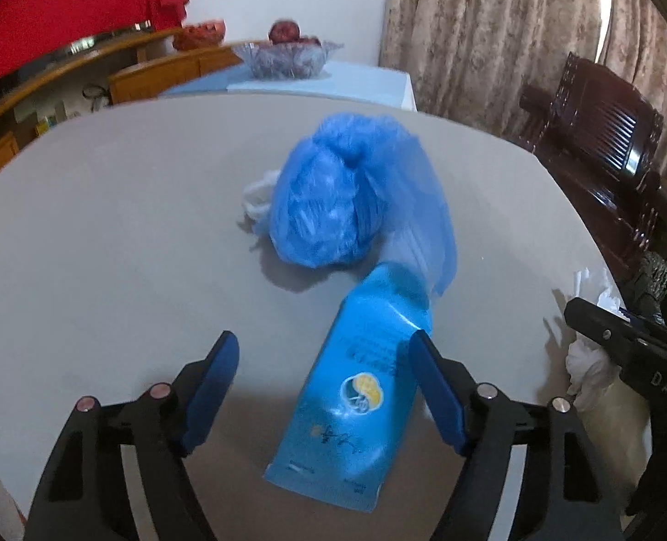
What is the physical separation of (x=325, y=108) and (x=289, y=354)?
36.9 centimetres

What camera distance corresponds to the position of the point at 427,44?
1.532 metres

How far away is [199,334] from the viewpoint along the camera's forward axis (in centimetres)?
12.8

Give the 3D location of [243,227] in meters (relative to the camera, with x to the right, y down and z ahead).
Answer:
(-0.061, -0.029, 0.182)

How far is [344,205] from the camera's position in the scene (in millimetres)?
131

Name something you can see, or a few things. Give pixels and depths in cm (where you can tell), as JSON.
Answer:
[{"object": "glass fruit bowl", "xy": [286, 58]}, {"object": "knotted blue plastic bag", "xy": [341, 198], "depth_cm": 12.9}, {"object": "flat blue packet", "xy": [359, 405], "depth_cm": 10.6}]

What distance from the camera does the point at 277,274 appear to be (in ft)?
0.518

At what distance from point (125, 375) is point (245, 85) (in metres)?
0.571

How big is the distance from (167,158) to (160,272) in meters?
0.171

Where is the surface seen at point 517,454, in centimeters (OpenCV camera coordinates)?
(9.0, 9.0, 9.3)

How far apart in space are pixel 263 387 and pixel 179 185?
191 millimetres

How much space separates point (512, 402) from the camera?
0.067 metres

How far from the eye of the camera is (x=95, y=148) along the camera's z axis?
289mm

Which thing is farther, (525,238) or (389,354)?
(525,238)

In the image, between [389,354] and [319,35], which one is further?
[319,35]

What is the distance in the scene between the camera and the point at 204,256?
0.163 metres

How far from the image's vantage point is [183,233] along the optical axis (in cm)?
17.5
